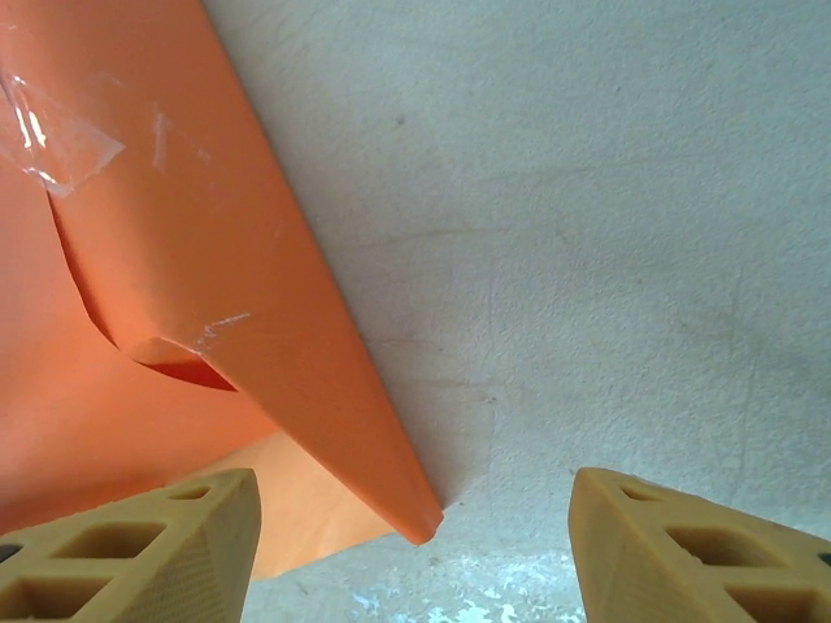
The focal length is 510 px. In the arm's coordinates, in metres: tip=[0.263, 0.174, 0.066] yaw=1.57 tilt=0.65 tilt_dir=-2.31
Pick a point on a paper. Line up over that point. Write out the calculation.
Paper: at (156, 260)
Where the gripper would land: (516, 421)
Error right in the image ≈ -0.064 m
Error up in the image ≈ 0.044 m
Image right, in the arm's axes = (cos(yaw), sin(yaw)) = (cos(1.57), sin(1.57)) = (0.001, 1.000)
Image up, in the arm's axes = (-sin(yaw), cos(yaw)) = (-1.000, 0.001)
Move = error right × image right + error up × image up = -0.064 × (0.001, 1.000) + 0.044 × (-1.000, 0.001) = (-0.044, -0.064) m
New position = tip + move = (0.263, 0.174) + (-0.044, -0.064) = (0.219, 0.110) m
Length of the move = √((-0.044)² + (-0.064)²) = 0.078 m
Lined up to begin with (within 0.02 m)? 0.078 ≥ 0.02, so no
